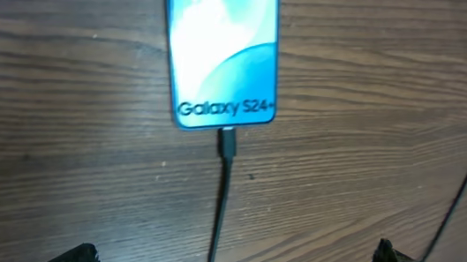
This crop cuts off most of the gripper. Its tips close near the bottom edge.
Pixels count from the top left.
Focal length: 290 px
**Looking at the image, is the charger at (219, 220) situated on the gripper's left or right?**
Left, as far as I can tell.

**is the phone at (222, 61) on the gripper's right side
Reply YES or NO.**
NO

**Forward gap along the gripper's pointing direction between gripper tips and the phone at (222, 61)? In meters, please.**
Looks like 0.128 m.

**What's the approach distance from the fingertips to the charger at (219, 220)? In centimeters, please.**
About 10.9 cm.

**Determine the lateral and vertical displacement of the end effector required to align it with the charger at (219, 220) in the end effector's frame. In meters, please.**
Go 0.015 m left and 0.068 m down.

